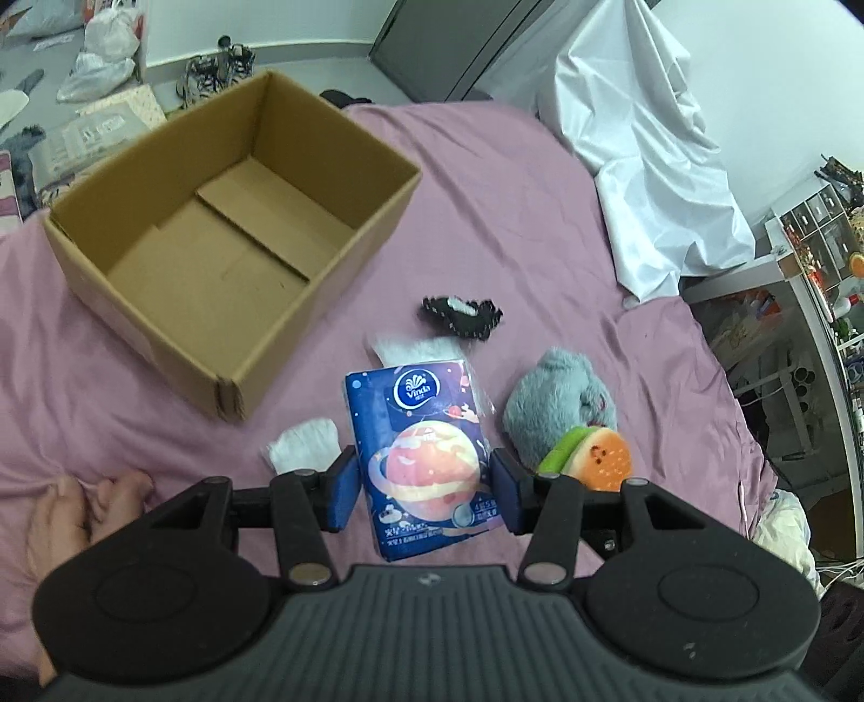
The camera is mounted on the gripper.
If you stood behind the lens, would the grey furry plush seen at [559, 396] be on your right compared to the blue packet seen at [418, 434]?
Yes.

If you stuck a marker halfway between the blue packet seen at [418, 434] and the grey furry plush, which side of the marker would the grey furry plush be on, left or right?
Right.

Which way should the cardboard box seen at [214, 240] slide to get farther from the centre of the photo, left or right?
Left.

